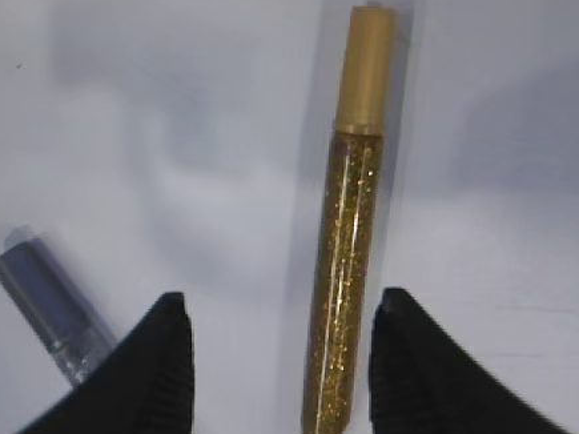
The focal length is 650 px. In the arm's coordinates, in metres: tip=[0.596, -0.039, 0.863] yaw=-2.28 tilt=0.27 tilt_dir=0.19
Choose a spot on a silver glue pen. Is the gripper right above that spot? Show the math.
Silver glue pen: at (56, 310)
Where the gripper would land: (320, 214)
Error right in the picture ≈ -0.078 m
Error up in the picture ≈ -0.035 m
Picture right, in the arm's axes = (cos(yaw), sin(yaw)) = (cos(-2.28), sin(-2.28)) = (-0.651, -0.759)
Picture up, in the arm's axes = (-sin(yaw), cos(yaw)) = (0.759, -0.651)
Move = error right · picture right + error up · picture up = -0.078 · (-0.651, -0.759) + (-0.035) · (0.759, -0.651) = (0.024, 0.082) m
New position = tip + move = (0.596, -0.039) + (0.024, 0.082) = (0.620, 0.043) m
Distance to move = √(0.024² + 0.082²) = 0.085 m
Lined up (within 0.02 m)? 0.085 ≥ 0.02, so no
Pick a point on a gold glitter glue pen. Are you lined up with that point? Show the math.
Gold glitter glue pen: at (345, 242)
Where the gripper would land: (320, 214)
Error right in the picture ≈ 0.007 m
Error up in the picture ≈ -0.007 m
Picture right, in the arm's axes = (cos(yaw), sin(yaw)) = (cos(-2.28), sin(-2.28)) = (-0.651, -0.759)
Picture up, in the arm's axes = (-sin(yaw), cos(yaw)) = (0.759, -0.651)
Move = error right · picture right + error up · picture up = 0.007 · (-0.651, -0.759) + (-0.007) · (0.759, -0.651) = (-0.010, -0.001) m
New position = tip + move = (0.596, -0.039) + (-0.010, -0.001) = (0.586, -0.040) m
Distance to move = √((-0.010)² + (-0.001)²) = 0.010 m
Lined up (within 0.02 m)? 0.010 < 0.02, so yes
